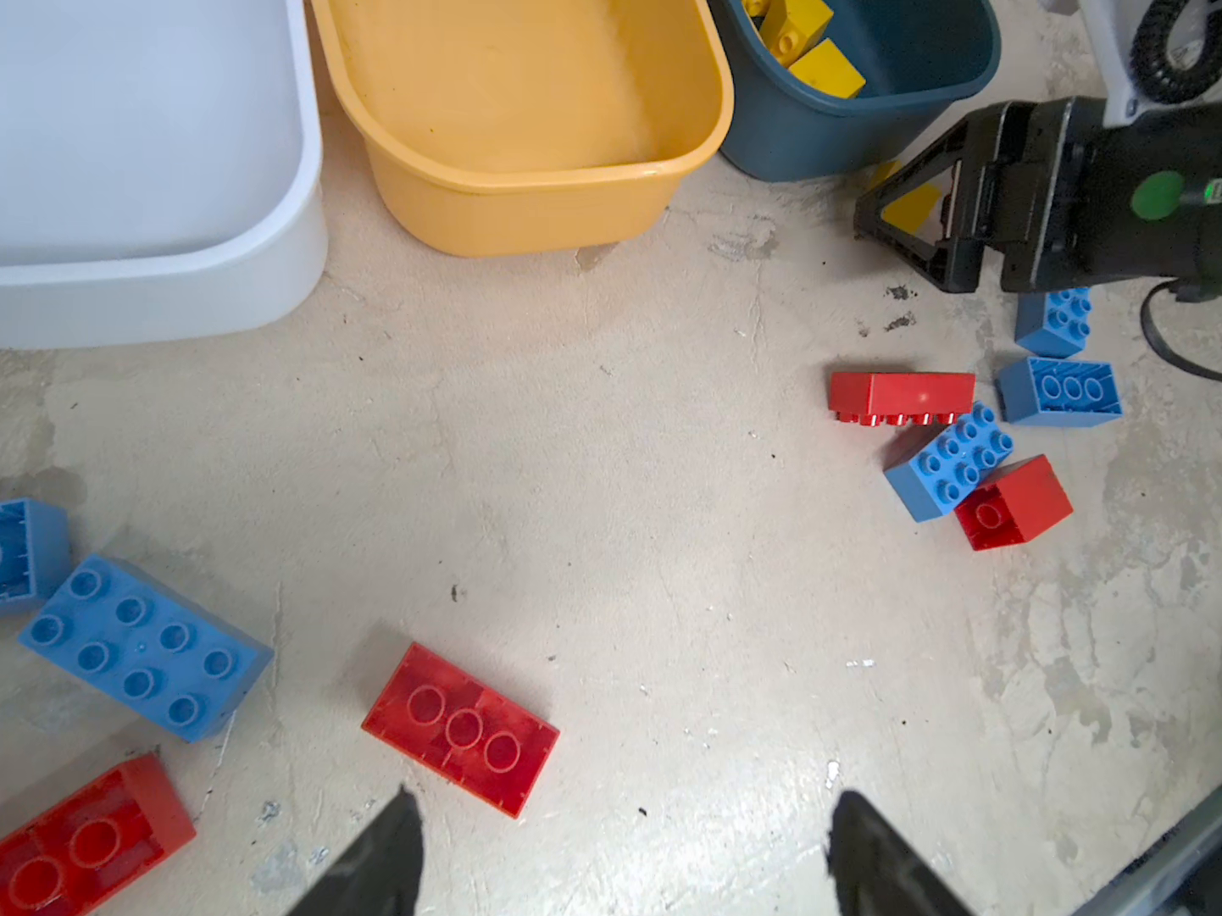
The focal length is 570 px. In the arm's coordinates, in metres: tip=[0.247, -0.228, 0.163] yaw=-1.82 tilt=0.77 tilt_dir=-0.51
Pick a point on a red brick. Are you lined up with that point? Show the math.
Red brick: pixel (461, 731)
Going straight down, the gripper lands at: (535, 732)
Offset right in the picture ≈ -0.026 m
Offset up in the picture ≈ 0.001 m
Picture right, in the arm's axes = (cos(yaw), sin(yaw)) = (cos(-1.82), sin(-1.82)) = (-0.247, -0.969)
Picture up, in the arm's axes = (-sin(yaw), cos(yaw)) = (0.969, -0.247)
Move = offset right × picture right + offset up × picture up = -0.026 × (-0.247, -0.969) + 0.001 × (0.969, -0.247) = (0.007, 0.025) m
New position = tip + move = (0.247, -0.228) + (0.007, 0.025) = (0.254, -0.203) m
Distance to move = √(0.007² + 0.025²) = 0.026 m
Lined up (within 0.02 m)? 0.026 ≥ 0.02, so no
